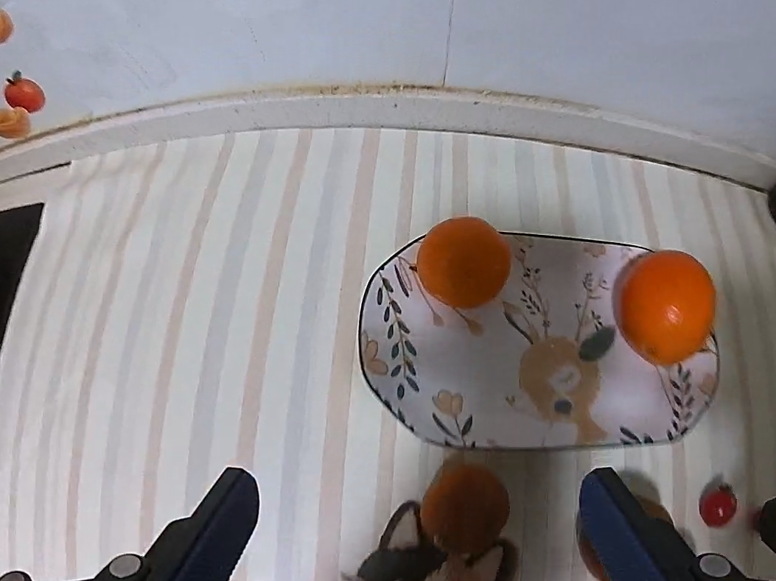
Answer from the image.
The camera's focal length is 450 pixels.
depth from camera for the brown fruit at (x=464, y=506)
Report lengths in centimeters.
24.8
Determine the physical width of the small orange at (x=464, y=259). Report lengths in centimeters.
6.1
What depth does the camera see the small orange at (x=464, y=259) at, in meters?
0.282
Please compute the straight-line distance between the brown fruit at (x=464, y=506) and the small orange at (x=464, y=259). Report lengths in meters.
0.151
